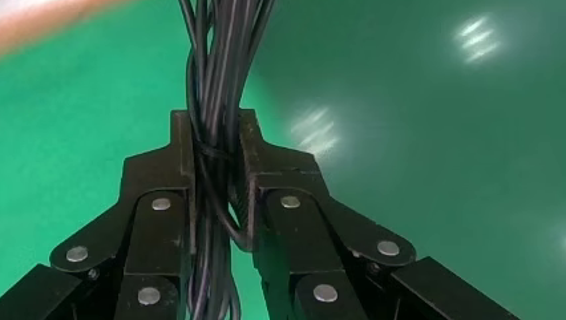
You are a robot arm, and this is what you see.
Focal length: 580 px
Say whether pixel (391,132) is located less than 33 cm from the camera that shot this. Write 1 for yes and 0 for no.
0
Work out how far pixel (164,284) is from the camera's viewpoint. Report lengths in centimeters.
about 9.1 cm
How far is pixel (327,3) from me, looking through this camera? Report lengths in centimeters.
about 43.3 cm
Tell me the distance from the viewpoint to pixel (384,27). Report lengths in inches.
about 17.6 in
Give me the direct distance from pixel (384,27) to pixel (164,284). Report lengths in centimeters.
about 38.8 cm
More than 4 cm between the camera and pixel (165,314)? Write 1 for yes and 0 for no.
1
